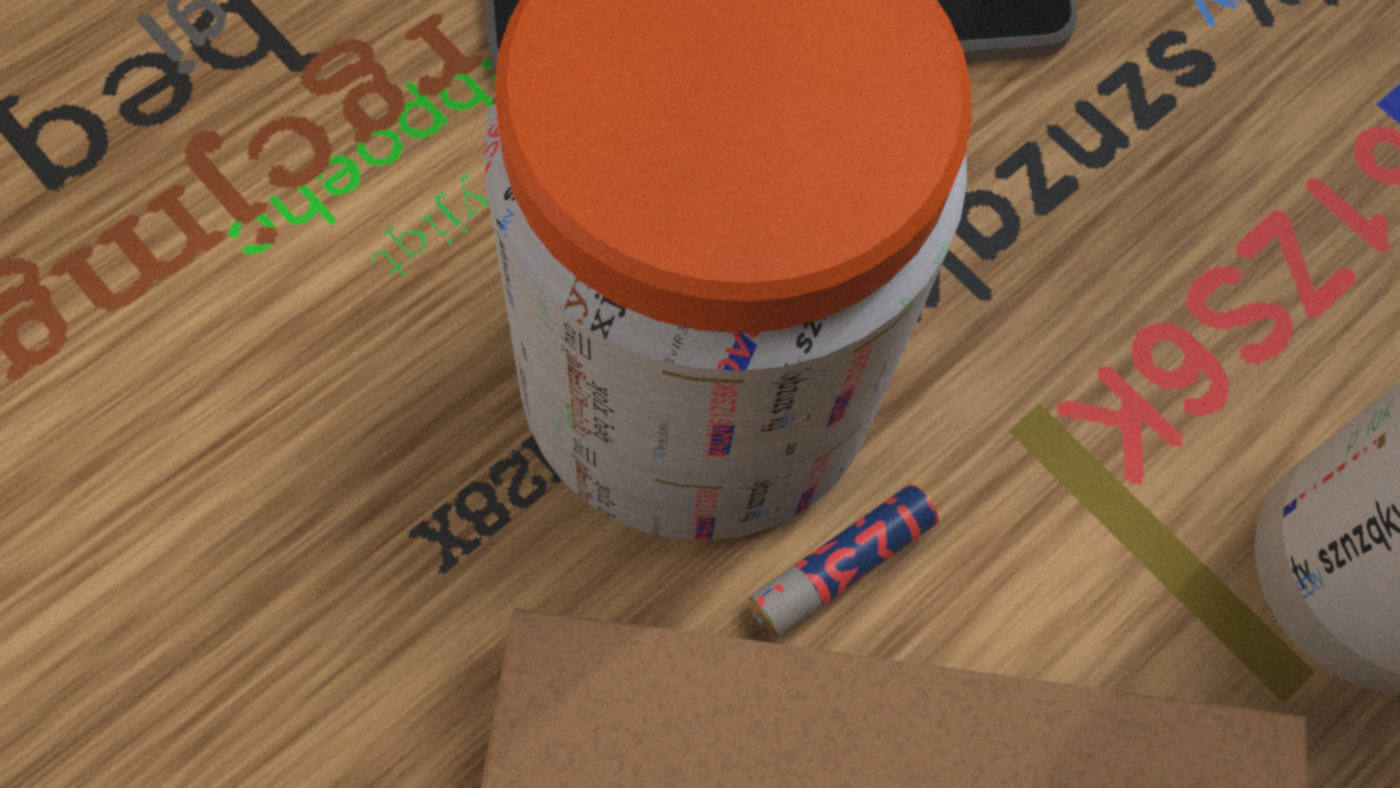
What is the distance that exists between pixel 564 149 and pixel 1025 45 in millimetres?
184

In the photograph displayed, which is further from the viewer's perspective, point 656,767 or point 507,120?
point 656,767

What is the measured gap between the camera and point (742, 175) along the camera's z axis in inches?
8.54

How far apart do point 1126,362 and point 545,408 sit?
14.0 cm

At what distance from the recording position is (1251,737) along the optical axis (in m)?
0.28

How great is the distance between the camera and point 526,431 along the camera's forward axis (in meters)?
0.33

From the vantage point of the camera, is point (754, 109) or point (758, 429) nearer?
point (754, 109)

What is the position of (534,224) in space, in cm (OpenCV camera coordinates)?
(-2.5, -2.6, 22.3)

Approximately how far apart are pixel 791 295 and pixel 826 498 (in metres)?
0.12

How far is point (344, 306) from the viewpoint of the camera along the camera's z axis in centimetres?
33.4

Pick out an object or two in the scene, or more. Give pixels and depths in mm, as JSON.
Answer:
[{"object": "battery", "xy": [843, 561], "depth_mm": 306}]

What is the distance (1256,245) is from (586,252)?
20.5 centimetres

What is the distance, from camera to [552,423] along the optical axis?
0.29 metres

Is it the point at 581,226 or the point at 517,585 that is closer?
the point at 581,226

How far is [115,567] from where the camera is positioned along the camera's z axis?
0.31 m

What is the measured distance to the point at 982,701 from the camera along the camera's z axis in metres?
0.28

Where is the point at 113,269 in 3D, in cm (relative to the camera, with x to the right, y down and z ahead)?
(-13.3, -2.8, 33.5)

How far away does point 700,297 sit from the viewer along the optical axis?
0.693ft
